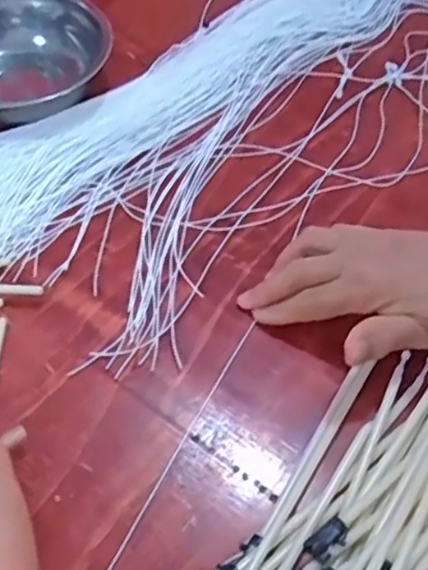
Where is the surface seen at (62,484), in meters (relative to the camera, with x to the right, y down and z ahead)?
(-0.087, 0.116, 0.367)

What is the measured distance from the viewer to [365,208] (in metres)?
0.493

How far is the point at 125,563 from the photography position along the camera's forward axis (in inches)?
13.67

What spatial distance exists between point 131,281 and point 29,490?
0.156 m

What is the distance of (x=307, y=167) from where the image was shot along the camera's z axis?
1.745 feet

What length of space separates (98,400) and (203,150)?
0.768 ft

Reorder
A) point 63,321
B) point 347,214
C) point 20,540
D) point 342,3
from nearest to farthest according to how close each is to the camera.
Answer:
point 20,540
point 63,321
point 347,214
point 342,3

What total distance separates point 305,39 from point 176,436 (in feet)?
1.345

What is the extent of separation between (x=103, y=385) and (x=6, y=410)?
0.199ft

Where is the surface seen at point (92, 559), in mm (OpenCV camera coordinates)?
(-67, 151, 347)

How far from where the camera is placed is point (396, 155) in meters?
0.542

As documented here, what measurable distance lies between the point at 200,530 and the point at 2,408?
14.4 cm

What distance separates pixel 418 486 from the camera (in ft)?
1.140

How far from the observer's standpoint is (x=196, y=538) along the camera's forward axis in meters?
0.353

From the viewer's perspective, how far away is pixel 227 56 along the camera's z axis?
0.590 metres

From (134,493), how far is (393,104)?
0.402 meters

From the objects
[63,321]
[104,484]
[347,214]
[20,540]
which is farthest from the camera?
[347,214]

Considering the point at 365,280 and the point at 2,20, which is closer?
the point at 365,280

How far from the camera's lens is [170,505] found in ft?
1.194

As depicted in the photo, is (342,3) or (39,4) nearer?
(39,4)

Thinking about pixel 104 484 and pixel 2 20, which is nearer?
pixel 104 484

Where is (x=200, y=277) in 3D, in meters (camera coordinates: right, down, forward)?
(-0.009, -0.005, 0.457)

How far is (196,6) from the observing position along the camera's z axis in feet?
2.056
